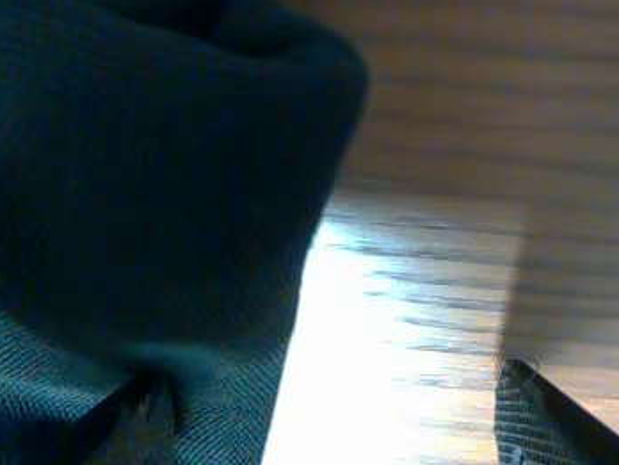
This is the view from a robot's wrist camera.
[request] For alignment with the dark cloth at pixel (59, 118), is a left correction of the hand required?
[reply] Yes.
